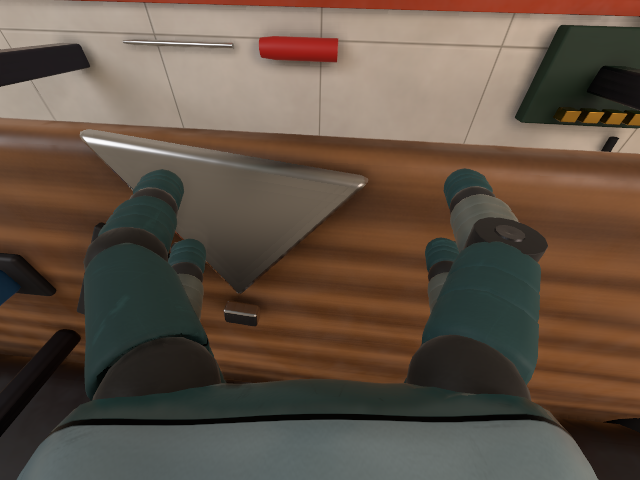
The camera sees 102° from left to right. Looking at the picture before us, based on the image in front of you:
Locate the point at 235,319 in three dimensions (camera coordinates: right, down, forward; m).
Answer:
(-0.085, 0.080, 0.262)

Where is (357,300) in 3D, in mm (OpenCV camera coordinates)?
(37, 59, 253)

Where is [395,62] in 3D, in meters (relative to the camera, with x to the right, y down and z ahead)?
(0.222, -0.521, 0.763)

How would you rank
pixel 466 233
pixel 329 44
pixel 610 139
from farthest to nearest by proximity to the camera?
pixel 610 139, pixel 329 44, pixel 466 233

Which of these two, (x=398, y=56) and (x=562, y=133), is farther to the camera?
(x=562, y=133)

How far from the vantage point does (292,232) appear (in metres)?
0.184

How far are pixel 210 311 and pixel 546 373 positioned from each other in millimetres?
404

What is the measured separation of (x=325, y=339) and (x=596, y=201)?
0.264 m

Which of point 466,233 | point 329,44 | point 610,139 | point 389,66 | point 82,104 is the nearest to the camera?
point 466,233

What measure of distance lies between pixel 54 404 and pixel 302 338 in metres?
0.364

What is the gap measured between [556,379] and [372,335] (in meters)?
0.242

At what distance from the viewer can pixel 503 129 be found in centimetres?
85.3

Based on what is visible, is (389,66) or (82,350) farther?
(389,66)

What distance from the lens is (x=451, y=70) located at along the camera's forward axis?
763 mm

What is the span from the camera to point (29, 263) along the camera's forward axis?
0.265 metres

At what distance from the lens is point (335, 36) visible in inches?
29.00

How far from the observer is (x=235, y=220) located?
182mm

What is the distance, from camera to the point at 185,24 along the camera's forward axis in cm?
75.2

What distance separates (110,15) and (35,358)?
943 millimetres

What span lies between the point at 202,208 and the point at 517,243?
173 mm

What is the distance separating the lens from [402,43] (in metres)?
0.733

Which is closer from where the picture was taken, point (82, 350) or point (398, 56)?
point (82, 350)

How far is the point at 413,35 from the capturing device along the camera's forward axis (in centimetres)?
71.9
